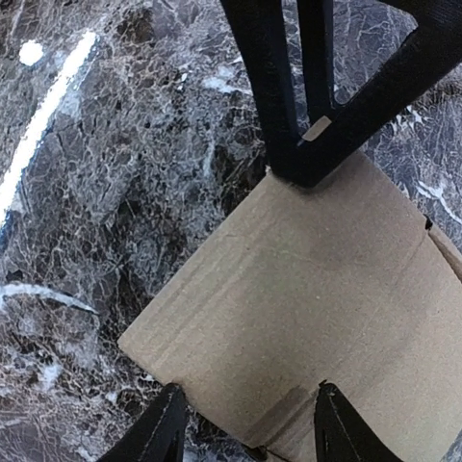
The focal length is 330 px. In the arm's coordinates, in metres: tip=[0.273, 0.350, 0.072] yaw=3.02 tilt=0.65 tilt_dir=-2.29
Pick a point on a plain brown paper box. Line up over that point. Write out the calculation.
Plain brown paper box: at (329, 284)
Where the gripper would land: (249, 396)
Error right in the image ≈ 0.027 m
Error up in the image ≈ 0.035 m
Image right, in the arm's axes = (cos(yaw), sin(yaw)) = (cos(3.02), sin(3.02)) = (-0.993, 0.121)
Image up, in the arm's axes = (-sin(yaw), cos(yaw)) = (-0.121, -0.993)
Move = error right · image right + error up · image up = 0.027 · (-0.993, 0.121) + 0.035 · (-0.121, -0.993) = (-0.031, -0.031) m
Target = tip + move = (0.273, 0.350) + (-0.031, -0.031) = (0.242, 0.319) m
Length of the move = √((-0.031)² + (-0.031)²) = 0.044 m
Lined up already (within 0.02 m)? 0.044 ≥ 0.02, so no
